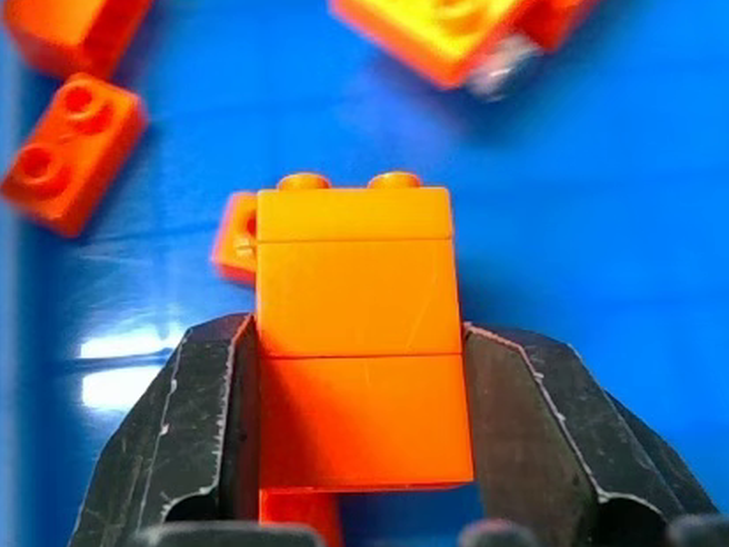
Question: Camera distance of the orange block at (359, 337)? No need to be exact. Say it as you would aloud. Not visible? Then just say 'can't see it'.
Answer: one hundred five millimetres

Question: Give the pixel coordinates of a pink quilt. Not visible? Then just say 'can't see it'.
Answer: can't see it

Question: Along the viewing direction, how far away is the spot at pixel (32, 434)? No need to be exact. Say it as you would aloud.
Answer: one hundred fifteen millimetres

